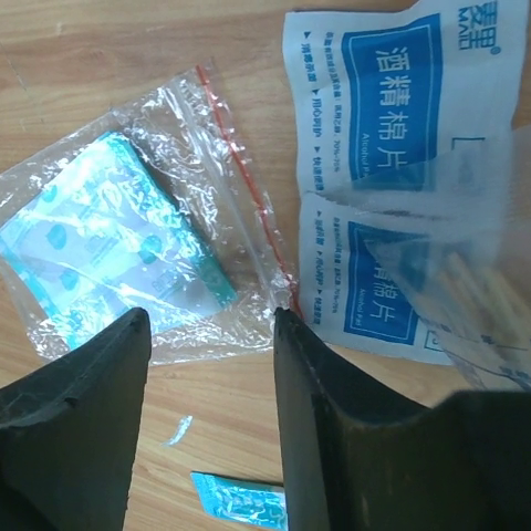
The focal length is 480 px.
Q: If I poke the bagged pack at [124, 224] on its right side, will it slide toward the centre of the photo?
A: No
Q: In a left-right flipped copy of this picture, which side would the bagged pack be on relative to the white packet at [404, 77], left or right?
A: Right
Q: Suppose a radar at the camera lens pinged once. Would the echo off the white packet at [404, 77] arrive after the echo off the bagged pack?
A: No
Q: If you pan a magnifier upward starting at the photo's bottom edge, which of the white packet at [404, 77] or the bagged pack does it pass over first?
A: The bagged pack
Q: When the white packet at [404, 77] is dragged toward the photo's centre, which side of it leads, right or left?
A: Left
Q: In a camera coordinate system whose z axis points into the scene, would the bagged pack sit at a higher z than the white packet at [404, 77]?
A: Yes
